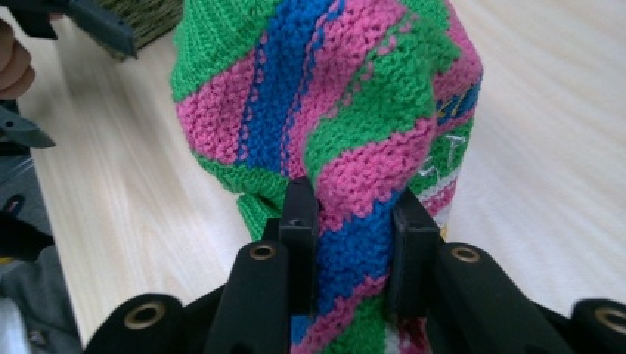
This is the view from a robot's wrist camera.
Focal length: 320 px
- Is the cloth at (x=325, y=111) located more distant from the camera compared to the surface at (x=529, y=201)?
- No
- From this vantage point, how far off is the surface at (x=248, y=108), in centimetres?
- 9.3 centimetres
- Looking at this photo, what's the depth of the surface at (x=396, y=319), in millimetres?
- 85 millimetres
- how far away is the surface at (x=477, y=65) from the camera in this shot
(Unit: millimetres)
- 88 millimetres
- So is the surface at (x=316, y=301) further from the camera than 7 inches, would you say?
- No
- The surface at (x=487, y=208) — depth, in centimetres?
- 18.7 centimetres
